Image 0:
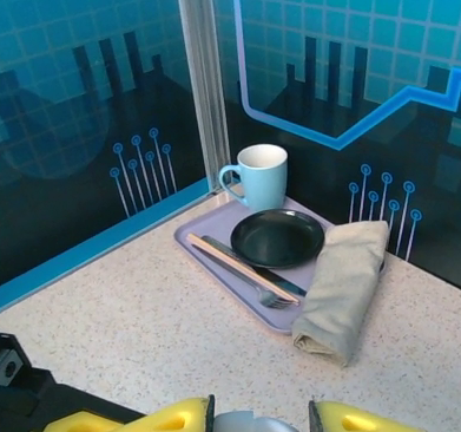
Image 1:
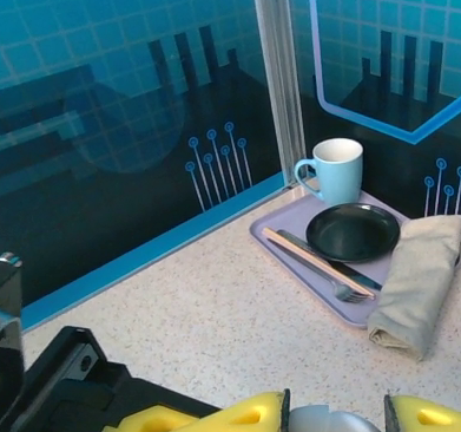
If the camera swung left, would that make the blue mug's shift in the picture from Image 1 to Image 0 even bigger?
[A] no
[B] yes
[A] no
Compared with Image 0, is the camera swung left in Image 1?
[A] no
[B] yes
[B] yes
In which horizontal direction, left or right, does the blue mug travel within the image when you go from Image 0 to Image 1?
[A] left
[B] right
[B] right
